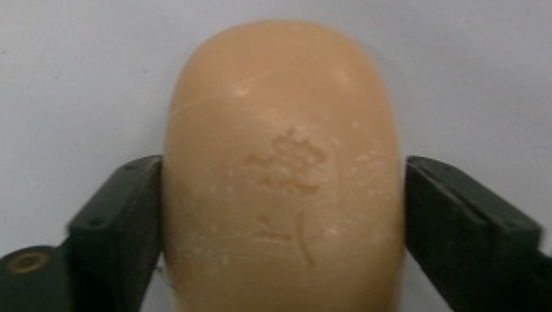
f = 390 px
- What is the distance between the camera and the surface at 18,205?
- 4.1 inches or so.
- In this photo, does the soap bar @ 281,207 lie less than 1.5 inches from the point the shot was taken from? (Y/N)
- N
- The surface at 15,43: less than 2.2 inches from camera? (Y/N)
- N
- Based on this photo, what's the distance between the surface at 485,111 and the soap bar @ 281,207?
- Estimated: 2.8 inches.
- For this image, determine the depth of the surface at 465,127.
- Somewhere near 4.3 inches.
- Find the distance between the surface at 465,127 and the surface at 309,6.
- Around 2.1 inches.
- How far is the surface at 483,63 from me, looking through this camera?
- Estimated at 4.3 inches.
